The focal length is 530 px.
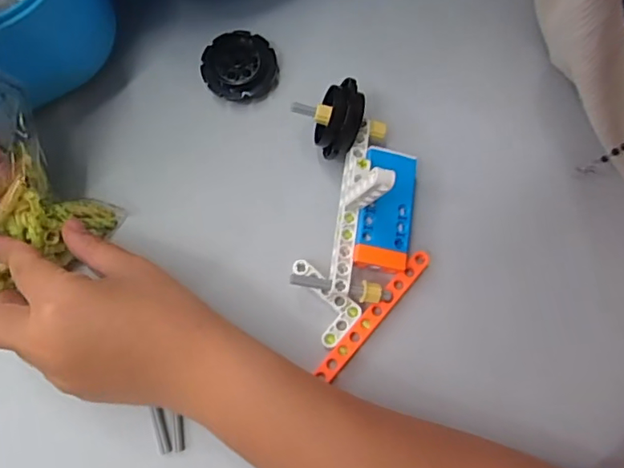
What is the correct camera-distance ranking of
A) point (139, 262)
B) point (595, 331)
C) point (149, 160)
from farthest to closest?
1. point (149, 160)
2. point (595, 331)
3. point (139, 262)

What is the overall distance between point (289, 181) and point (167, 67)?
116 mm

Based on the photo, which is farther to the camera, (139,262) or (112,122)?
(112,122)

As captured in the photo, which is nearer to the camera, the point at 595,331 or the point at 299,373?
the point at 299,373

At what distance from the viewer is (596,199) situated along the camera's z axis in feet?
1.074

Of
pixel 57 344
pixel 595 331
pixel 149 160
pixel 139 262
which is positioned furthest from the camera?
pixel 149 160

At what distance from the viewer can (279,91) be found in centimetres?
35.1

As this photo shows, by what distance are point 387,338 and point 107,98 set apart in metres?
0.241

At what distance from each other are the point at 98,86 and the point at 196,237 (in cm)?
12.5

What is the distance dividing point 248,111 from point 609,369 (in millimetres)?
271

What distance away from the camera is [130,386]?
25.6 cm

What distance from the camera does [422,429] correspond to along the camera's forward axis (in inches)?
10.31

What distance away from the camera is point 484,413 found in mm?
298

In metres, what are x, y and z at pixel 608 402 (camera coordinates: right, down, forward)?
(0.168, 0.095, 0.297)

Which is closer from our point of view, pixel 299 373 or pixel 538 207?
pixel 299 373

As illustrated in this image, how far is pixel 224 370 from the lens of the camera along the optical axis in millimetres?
253

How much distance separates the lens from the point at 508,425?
0.296m

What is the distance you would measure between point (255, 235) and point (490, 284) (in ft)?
0.488

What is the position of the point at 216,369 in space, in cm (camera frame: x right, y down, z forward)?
(-4.6, 6.6, 25.3)

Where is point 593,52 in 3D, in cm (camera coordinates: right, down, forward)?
(14.5, -9.4, 27.2)

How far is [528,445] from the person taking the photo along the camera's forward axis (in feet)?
0.955

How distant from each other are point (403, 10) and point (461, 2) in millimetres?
41

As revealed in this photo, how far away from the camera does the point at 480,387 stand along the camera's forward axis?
30.4 cm
